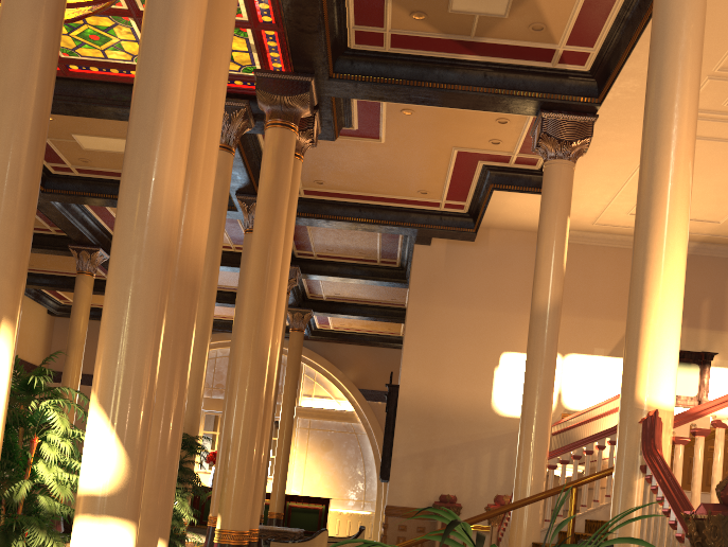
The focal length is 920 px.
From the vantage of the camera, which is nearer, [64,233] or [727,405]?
[727,405]

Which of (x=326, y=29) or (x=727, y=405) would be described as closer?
(x=727, y=405)

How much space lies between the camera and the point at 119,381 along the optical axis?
5.03 meters

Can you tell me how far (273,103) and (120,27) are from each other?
6.01 ft

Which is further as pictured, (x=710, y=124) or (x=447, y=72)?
(x=710, y=124)

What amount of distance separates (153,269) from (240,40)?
5.91m

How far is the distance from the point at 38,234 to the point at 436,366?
899 cm

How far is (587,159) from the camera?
13054 mm

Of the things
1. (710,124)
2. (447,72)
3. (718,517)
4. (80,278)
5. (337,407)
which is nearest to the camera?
(718,517)

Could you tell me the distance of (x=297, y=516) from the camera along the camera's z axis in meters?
23.2

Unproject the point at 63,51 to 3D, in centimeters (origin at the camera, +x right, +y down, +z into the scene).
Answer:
(-350, -251, 1128)

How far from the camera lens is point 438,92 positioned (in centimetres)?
1060

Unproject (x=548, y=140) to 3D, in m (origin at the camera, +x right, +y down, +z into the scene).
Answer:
(2.08, -1.48, 10.76)

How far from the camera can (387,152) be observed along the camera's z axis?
13253 millimetres

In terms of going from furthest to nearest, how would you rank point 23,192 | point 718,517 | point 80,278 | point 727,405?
point 80,278, point 727,405, point 23,192, point 718,517

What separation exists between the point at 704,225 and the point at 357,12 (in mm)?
7977

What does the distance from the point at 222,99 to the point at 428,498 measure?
10342mm

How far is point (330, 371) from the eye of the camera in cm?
2682

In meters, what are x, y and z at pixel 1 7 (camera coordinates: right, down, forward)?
(-2.08, -1.49, 5.62)

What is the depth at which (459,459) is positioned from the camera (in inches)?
608

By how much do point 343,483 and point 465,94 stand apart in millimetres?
17603

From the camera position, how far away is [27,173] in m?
5.40

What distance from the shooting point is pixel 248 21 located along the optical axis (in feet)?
33.3
